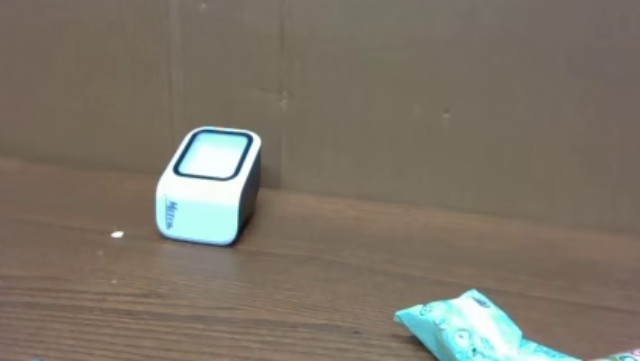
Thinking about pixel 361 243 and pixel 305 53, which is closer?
pixel 361 243

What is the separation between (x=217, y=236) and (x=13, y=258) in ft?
0.65

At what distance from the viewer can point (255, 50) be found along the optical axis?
60.9 centimetres

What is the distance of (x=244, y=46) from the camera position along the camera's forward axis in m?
0.61

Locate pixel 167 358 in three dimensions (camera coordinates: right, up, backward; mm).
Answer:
(-111, -129, -358)

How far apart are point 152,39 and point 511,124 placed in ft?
1.45

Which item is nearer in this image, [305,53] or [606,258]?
[606,258]

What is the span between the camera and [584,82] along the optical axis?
21.35 inches

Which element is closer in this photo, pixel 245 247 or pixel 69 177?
pixel 245 247

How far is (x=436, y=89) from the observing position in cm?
57.7

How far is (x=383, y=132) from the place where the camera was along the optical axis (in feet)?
2.00

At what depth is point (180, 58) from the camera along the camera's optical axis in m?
0.63

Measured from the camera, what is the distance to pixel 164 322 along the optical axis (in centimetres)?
39.5

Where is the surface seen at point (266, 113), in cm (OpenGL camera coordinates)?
(-6.8, 8.3, -63.3)

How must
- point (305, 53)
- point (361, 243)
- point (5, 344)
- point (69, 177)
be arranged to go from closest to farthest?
point (5, 344)
point (361, 243)
point (305, 53)
point (69, 177)

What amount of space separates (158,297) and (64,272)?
0.338 feet

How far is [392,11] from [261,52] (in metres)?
0.16

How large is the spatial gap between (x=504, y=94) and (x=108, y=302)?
0.45 metres

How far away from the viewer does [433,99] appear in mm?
583

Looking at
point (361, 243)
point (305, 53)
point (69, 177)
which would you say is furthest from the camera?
point (69, 177)

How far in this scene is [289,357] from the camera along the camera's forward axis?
366 millimetres

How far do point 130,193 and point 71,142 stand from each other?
0.522ft

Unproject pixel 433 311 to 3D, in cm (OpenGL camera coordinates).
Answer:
(8.3, -9.7, -37.5)
